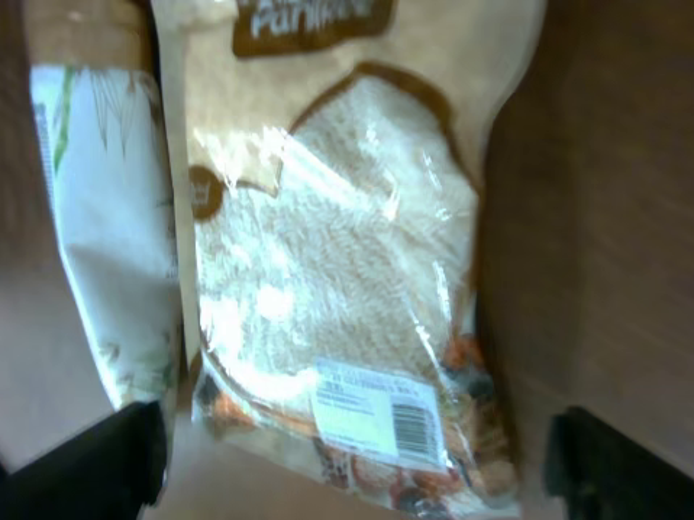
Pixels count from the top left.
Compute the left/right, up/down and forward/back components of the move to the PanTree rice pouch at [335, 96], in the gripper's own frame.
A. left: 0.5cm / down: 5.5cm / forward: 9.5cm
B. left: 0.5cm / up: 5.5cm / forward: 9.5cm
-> B.
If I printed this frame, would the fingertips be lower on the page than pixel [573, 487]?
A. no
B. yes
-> A.
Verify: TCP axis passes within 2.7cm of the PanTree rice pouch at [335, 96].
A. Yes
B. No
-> B.
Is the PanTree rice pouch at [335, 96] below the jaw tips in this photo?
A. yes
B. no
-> B.
